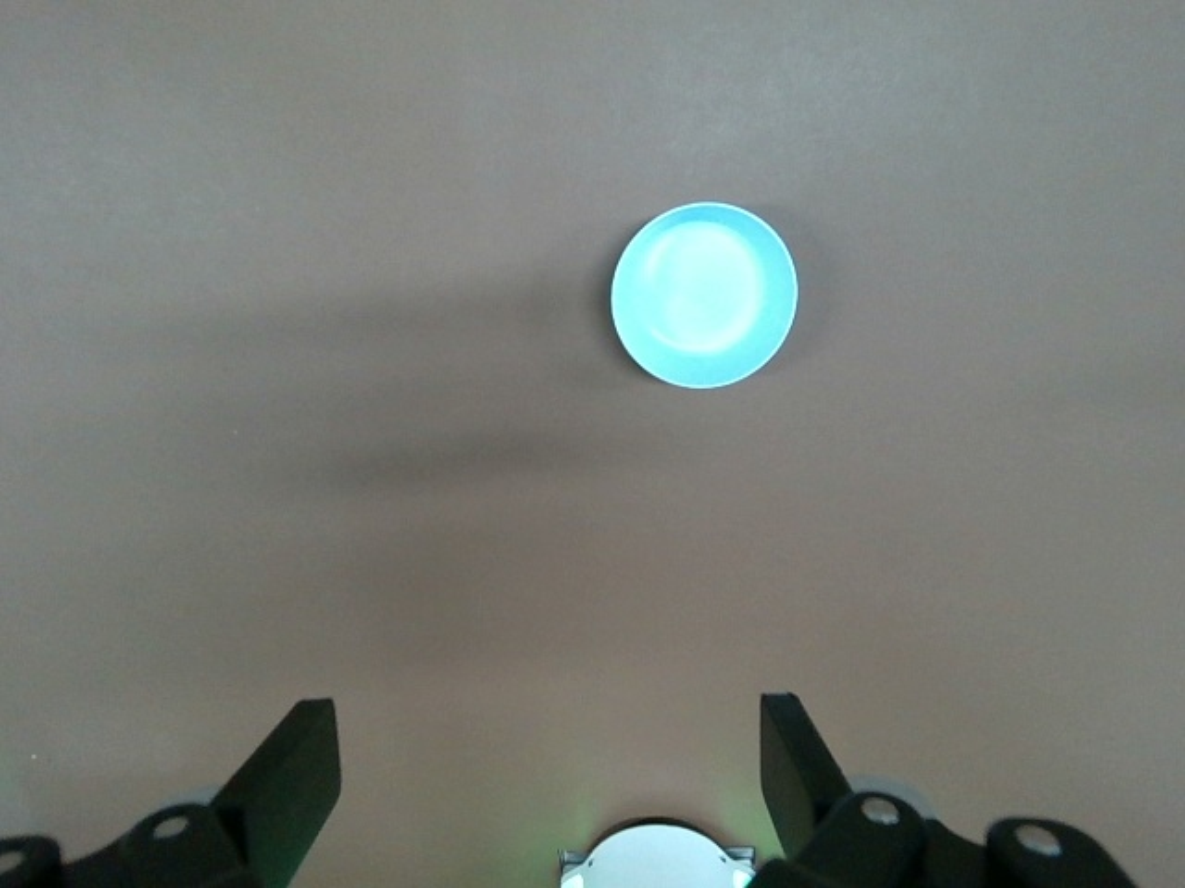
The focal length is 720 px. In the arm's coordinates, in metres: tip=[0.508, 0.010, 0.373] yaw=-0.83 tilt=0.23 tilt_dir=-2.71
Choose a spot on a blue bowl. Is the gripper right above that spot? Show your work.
Blue bowl: pixel (706, 282)
Going straight down, the gripper lands at: (613, 357)
Error right in the image ~ 0.066 m
Error up in the image ~ 0.054 m
Image right, in the arm's axes = (cos(yaw), sin(yaw)) = (cos(-0.83), sin(-0.83)) = (0.675, -0.738)
Image up, in the arm's axes = (-sin(yaw), cos(yaw)) = (0.738, 0.675)
Move = error right * image right + error up * image up = 0.066 * (0.675, -0.738) + 0.054 * (0.738, 0.675) = (0.084, -0.012) m
New position = tip + move = (0.508, 0.010) + (0.084, -0.012) = (0.592, -0.002) m
Distance to move = sqrt(0.084**2 + (-0.012)**2) = 0.085 m
Lined up (within 0.02 m)? 0.085 >= 0.02, so no
